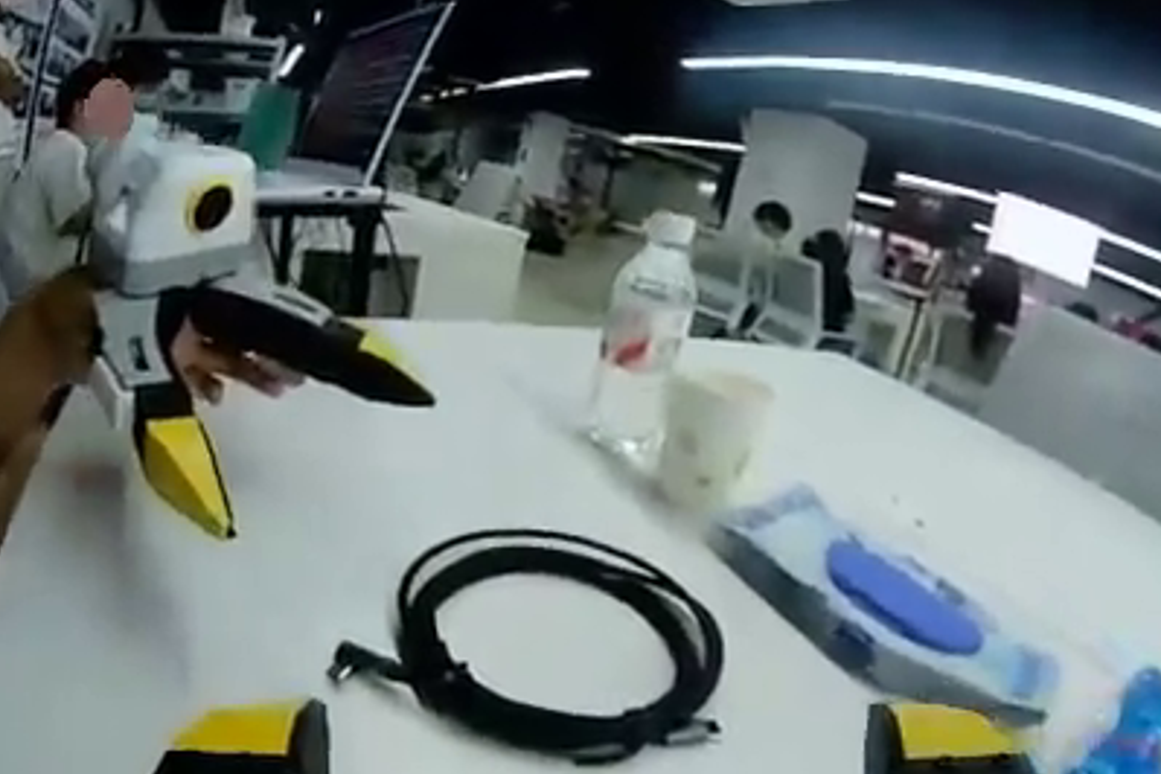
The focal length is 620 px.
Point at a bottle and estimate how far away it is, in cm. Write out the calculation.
Location: (656, 286)
Edges: (606, 325), (679, 344)
Apparent span = √((679 - 606)² + (344 - 325)²) = 75 px
Real span ≈ 5.3 cm
Depth = focal length · real span / apparent span = 620 · 5.3 / 75 = 43.8 cm
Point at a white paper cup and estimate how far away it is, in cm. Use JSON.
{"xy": [714, 408], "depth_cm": 35.9}
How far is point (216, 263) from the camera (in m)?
0.247
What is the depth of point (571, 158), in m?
5.159
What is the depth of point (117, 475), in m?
0.277
